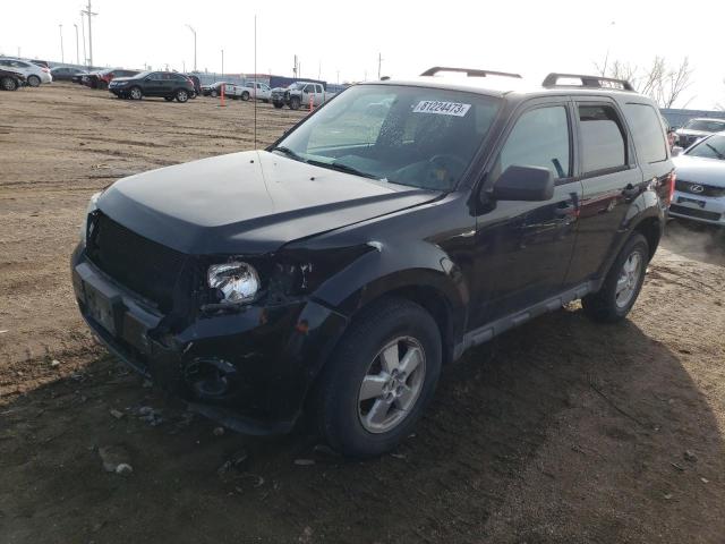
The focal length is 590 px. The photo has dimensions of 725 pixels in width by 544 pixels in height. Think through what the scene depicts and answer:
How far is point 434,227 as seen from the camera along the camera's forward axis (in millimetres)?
3055

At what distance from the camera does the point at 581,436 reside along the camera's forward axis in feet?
11.5

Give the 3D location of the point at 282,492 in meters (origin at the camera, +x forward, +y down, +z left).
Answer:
(2.82, 1.05, 0.38)

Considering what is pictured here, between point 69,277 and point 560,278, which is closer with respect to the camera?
point 560,278

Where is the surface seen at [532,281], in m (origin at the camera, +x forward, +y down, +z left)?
(3.89, 0.06, -1.12)

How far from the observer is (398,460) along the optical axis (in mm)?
3154

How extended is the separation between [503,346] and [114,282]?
9.45ft

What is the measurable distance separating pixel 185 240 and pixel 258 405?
0.79 metres

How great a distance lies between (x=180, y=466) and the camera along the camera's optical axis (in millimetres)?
2922

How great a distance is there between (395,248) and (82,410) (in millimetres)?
1977

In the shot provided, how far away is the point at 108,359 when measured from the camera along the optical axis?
3.81 m

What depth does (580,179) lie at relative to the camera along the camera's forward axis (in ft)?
13.5

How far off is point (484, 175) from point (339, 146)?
43.3 inches

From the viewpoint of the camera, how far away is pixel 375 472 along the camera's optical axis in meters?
3.04

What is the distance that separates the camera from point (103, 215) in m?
3.14

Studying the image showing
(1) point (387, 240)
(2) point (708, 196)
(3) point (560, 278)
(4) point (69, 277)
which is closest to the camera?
(1) point (387, 240)

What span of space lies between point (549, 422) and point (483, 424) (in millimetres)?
439

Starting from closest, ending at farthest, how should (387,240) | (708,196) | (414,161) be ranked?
(387,240) < (414,161) < (708,196)

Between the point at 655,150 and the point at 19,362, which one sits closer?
the point at 19,362

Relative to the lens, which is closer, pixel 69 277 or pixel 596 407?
pixel 596 407

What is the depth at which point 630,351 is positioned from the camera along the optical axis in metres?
4.75

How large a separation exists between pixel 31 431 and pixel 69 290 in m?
1.96

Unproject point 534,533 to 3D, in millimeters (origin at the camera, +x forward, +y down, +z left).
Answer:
(2717, 1195, -785)
